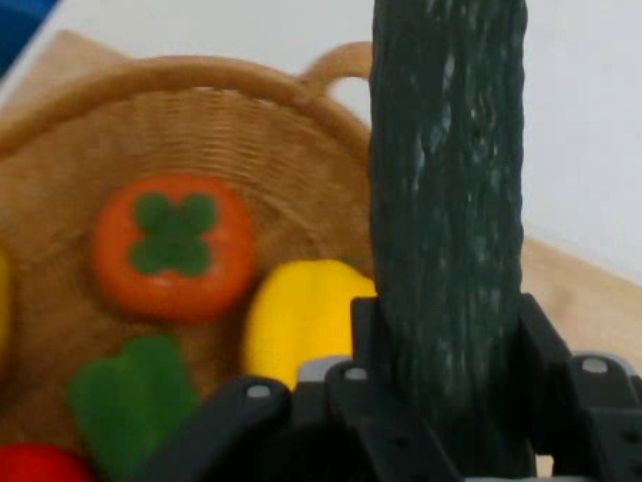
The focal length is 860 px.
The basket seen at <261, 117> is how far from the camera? That's 52.7 centimeters.
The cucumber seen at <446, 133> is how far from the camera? That's 16.7 centimeters.
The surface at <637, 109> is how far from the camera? That's 62.5 centimeters.
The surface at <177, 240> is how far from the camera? That's 45.5 centimeters.
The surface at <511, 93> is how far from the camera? That's 17.2 centimeters.
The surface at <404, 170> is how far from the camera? That's 17.0 centimeters.
